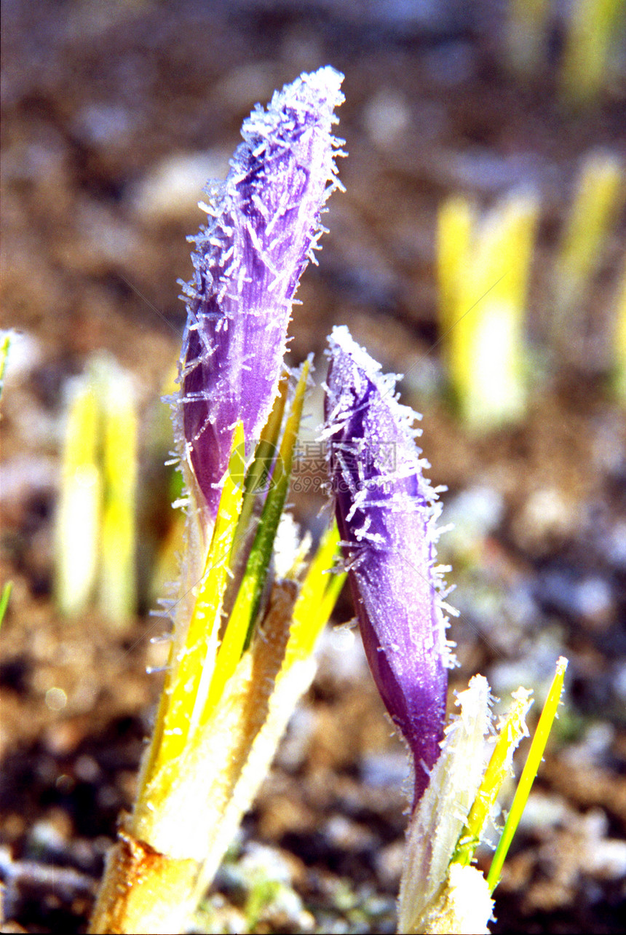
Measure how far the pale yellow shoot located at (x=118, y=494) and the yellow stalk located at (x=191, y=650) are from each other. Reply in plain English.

I get 2.1 inches.

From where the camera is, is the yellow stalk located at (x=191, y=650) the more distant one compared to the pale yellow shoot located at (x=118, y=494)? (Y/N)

N

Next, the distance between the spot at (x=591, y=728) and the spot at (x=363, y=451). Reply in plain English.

Just about 2.9 inches.

